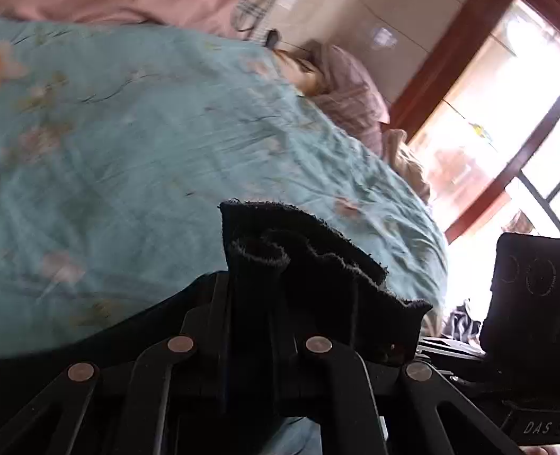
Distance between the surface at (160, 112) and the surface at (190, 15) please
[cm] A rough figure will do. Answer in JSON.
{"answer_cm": 35}
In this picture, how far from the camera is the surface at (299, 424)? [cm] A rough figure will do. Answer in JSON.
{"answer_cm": 21}
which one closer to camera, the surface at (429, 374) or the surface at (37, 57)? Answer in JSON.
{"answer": "surface at (429, 374)"}
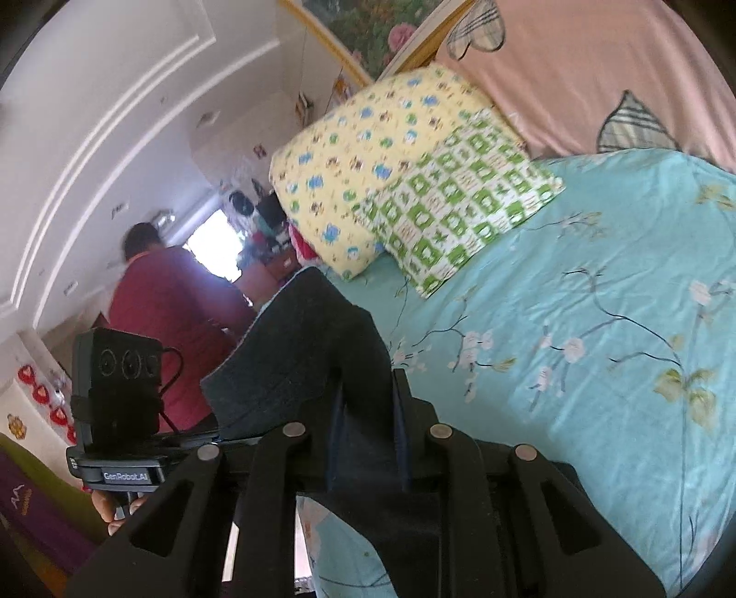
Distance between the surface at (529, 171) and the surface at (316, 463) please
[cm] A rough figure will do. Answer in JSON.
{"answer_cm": 53}
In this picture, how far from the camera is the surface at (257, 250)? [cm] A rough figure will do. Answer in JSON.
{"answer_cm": 273}
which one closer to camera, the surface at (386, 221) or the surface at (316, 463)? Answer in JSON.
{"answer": "surface at (316, 463)"}
